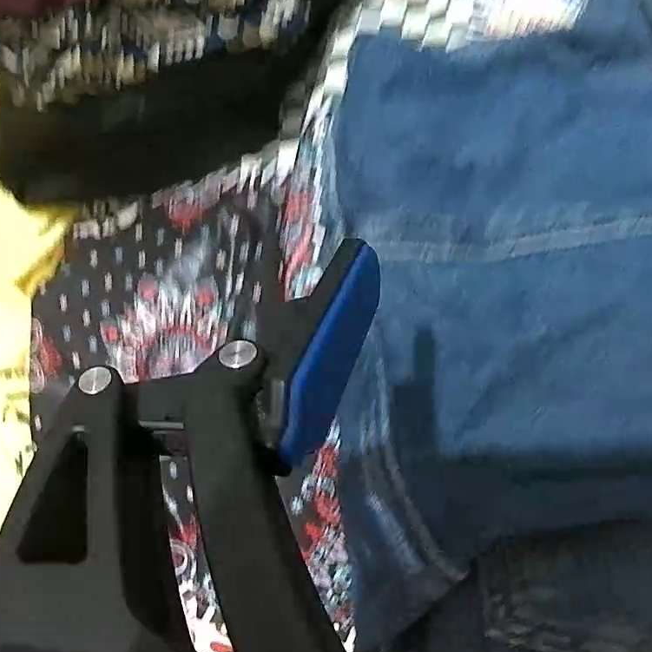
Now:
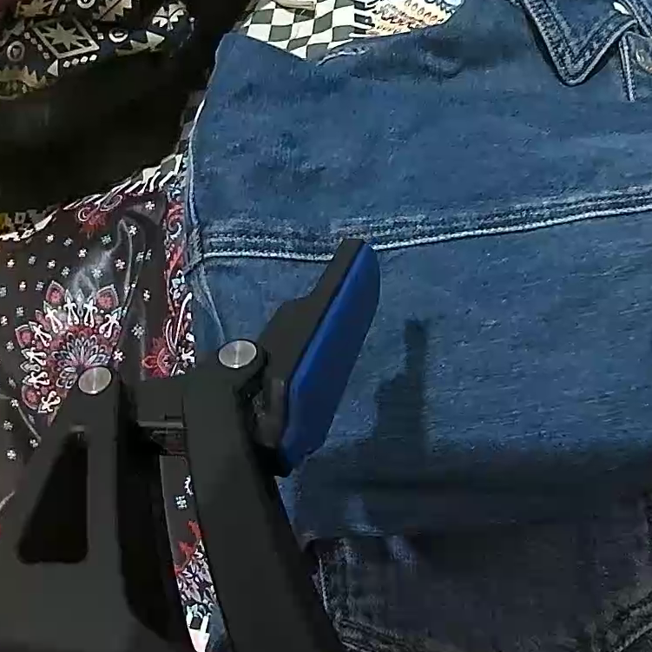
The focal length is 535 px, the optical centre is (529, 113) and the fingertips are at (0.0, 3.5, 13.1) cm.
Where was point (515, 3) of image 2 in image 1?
[640, 3]
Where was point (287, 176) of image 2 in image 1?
[441, 171]
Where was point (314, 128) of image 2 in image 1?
[463, 122]
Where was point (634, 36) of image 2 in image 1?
out of view
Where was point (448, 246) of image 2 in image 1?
[611, 246]
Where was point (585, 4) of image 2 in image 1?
out of view
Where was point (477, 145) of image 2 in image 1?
[621, 142]
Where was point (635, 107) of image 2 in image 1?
out of view
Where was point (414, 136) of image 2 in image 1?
[560, 133]
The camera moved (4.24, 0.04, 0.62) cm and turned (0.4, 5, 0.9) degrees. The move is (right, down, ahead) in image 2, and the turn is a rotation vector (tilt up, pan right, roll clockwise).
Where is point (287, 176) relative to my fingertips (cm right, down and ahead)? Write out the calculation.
Same point in image 1: (441, 171)
Lens distortion: too large to triangulate
Depth by eye ≈ 18.9 cm
Right of the camera ≈ -9.3 cm
Down from the camera ≈ 2.4 cm
Offset = (right, down, depth) - fingertips = (-9.3, 2.4, 18.9) - (0.0, 3.5, 13.1) = (-9.3, -1.1, 5.8) cm
Between the fingers? no
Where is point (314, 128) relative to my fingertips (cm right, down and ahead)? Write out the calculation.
Same point in image 1: (463, 122)
Lens distortion: too large to triangulate
Depth by eye ≈ 20.8 cm
Right of the camera ≈ -8.9 cm
Down from the camera ≈ 0.6 cm
Offset = (right, down, depth) - fingertips = (-8.9, 0.6, 20.8) - (0.0, 3.5, 13.1) = (-8.9, -2.9, 7.7) cm
Between the fingers? no
